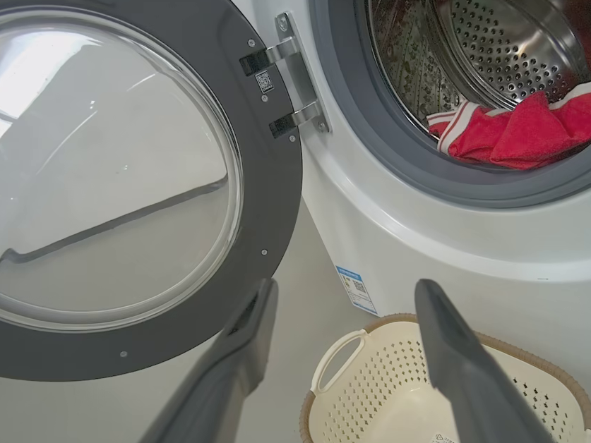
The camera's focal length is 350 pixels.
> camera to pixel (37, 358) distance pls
13.9 inches
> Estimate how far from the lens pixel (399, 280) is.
19.6 inches
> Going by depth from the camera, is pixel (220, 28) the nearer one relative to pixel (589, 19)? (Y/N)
Y
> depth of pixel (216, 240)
16.4 inches
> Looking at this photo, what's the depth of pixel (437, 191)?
14.6 inches
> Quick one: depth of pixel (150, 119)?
14.1 inches
